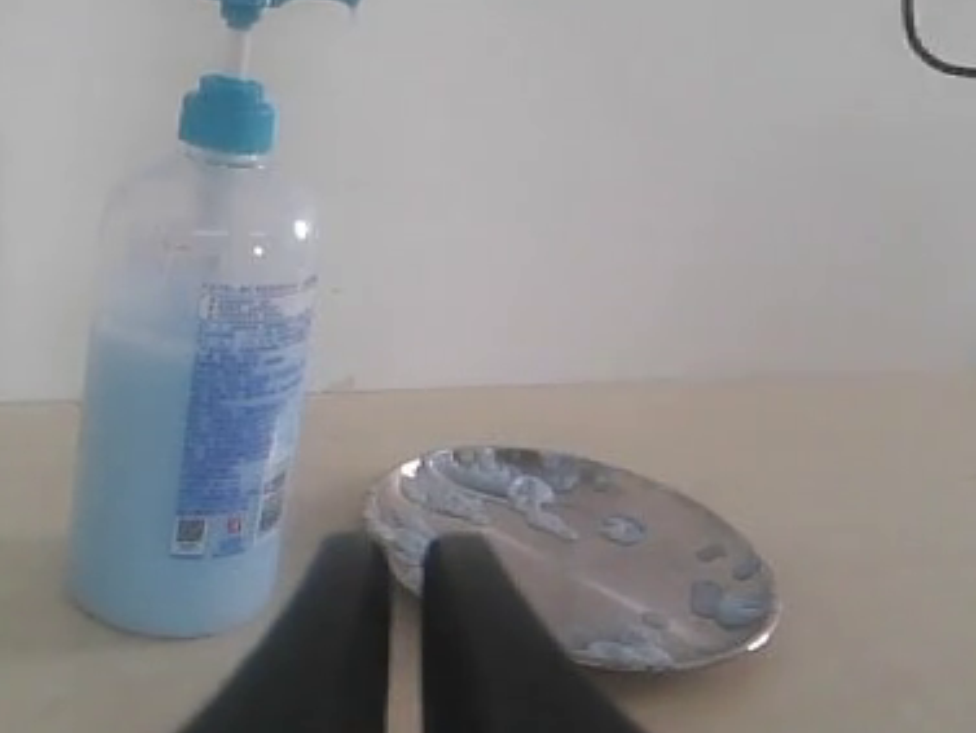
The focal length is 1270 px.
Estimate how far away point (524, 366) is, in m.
0.869
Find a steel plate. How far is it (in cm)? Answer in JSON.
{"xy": [581, 560], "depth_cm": 63.0}
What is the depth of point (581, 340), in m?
0.881
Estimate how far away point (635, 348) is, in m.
0.905
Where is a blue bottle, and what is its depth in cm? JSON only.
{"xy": [195, 426], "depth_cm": 50.0}
